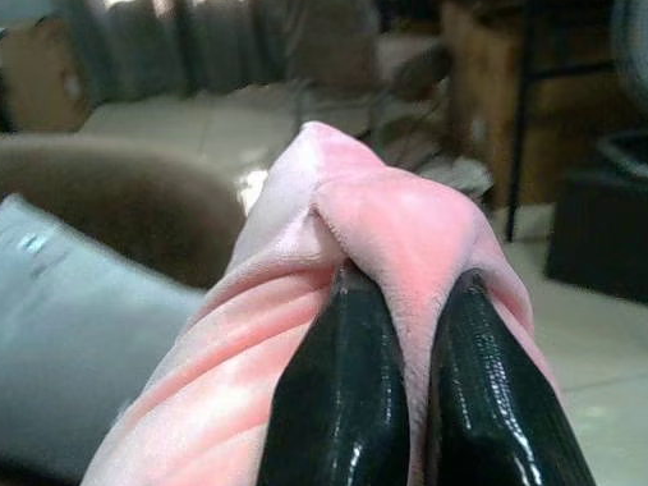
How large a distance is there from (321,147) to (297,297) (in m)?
0.09

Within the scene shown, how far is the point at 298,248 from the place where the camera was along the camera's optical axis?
0.12 metres

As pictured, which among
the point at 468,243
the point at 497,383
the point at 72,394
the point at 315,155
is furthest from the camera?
the point at 72,394

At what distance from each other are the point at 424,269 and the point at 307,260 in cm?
4.0

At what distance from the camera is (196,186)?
0.74 m

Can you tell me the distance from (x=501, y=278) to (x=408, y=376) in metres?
0.03

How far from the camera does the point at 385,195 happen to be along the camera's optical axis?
9.9 centimetres

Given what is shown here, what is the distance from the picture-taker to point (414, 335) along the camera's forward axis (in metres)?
0.07

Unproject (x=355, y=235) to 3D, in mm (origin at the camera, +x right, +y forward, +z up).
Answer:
(5, 90, 1)

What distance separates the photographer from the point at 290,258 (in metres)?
0.12

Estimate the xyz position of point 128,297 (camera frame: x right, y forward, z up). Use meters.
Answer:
(-0.191, 0.526, -0.053)

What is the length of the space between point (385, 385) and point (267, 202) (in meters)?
0.11

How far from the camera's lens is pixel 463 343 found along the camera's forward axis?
6.6 cm

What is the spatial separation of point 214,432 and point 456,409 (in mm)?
44

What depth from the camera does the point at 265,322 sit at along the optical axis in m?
0.11

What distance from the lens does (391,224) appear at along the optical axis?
0.09 m

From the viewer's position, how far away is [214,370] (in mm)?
105

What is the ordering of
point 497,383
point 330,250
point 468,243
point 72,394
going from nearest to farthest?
point 497,383 < point 468,243 < point 330,250 < point 72,394

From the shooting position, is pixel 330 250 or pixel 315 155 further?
pixel 315 155

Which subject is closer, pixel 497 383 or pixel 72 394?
pixel 497 383

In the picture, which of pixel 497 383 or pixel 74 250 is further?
pixel 74 250

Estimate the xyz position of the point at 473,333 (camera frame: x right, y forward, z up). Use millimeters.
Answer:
(19, 67, -12)
